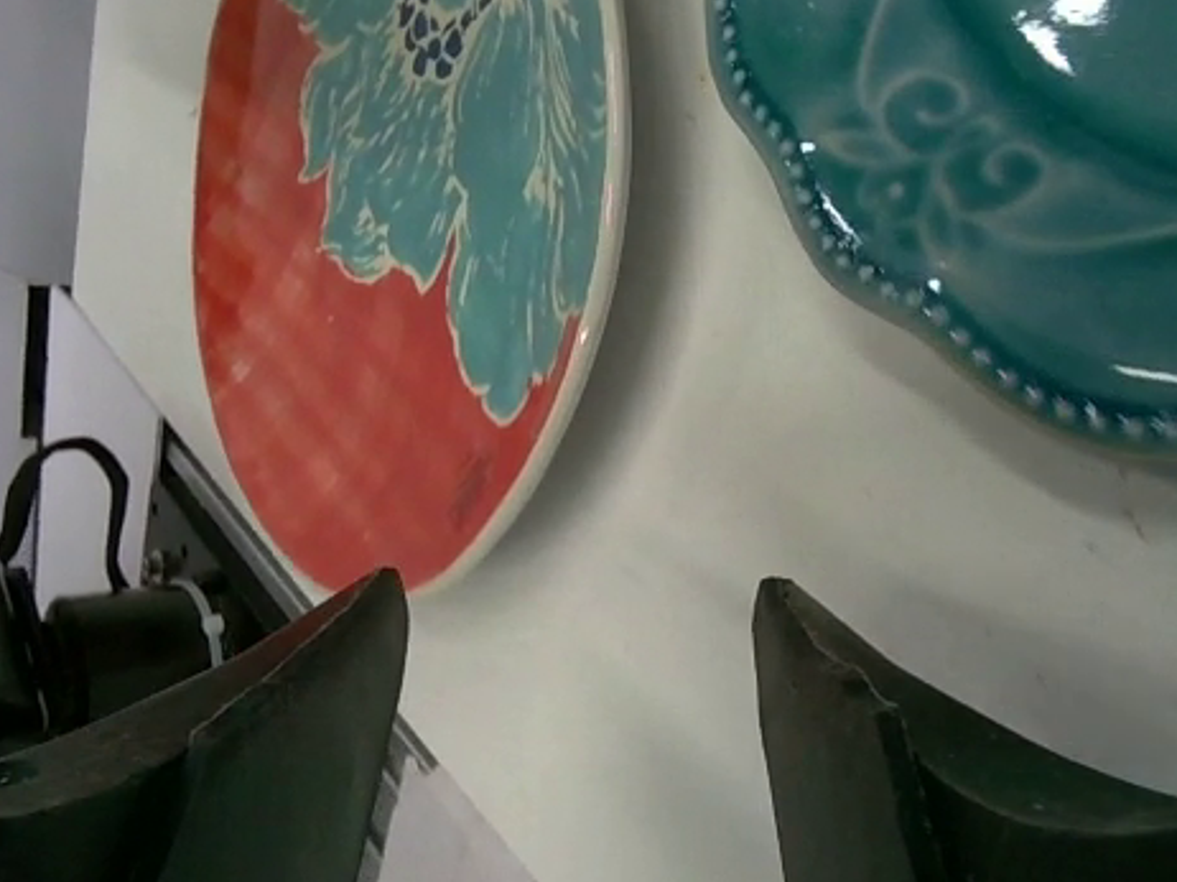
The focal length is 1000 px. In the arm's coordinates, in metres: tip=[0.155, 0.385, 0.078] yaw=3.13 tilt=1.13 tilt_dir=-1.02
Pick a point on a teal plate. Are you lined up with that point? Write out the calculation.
Teal plate: pixel (1086, 121)
Spot straight below the gripper: (823, 581)
Error right in the picture ≈ 0.054 m
Error up in the picture ≈ 0.070 m
Picture right, in the arm's axes = (cos(yaw), sin(yaw)) = (cos(3.13), sin(3.13)) = (-1.000, 0.012)
Picture up, in the arm's axes = (-sin(yaw), cos(yaw)) = (-0.012, -1.000)
Move = error right · picture right + error up · picture up = 0.054 · (-1.000, 0.012) + 0.070 · (-0.012, -1.000) = (-0.055, -0.069) m
Goal = tip + move = (0.155, 0.385) + (-0.055, -0.069) = (0.100, 0.316) m
Length of the move = √((-0.055)² + (-0.069)²) = 0.088 m
Lined up (within 0.02 m)? 0.088 ≥ 0.02, so no
